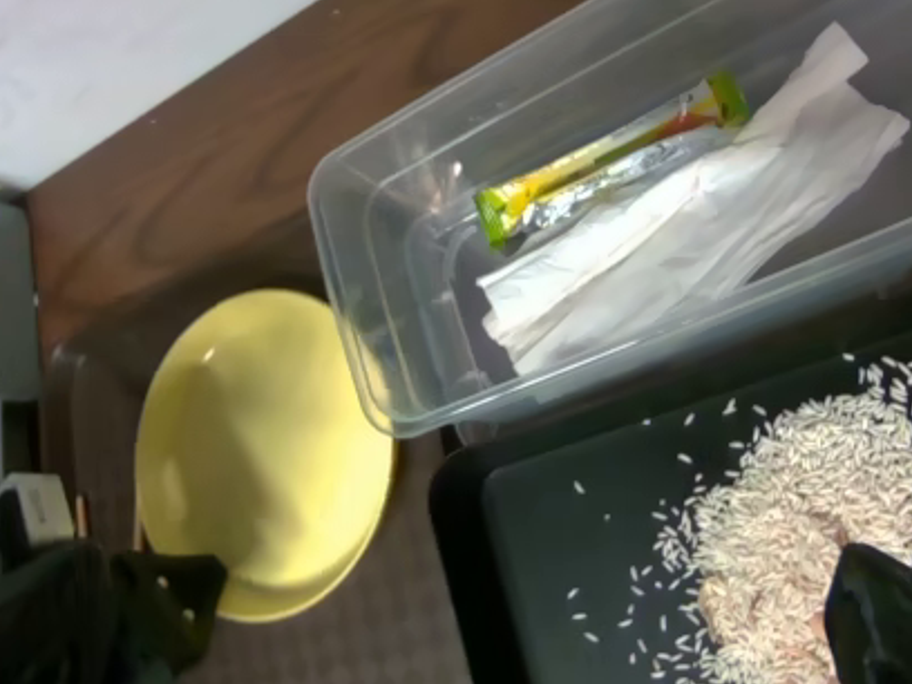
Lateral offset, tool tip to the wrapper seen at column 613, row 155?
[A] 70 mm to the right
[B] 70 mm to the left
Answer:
[A]
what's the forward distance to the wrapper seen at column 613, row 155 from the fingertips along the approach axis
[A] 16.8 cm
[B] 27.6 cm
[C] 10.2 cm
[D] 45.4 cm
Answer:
[B]
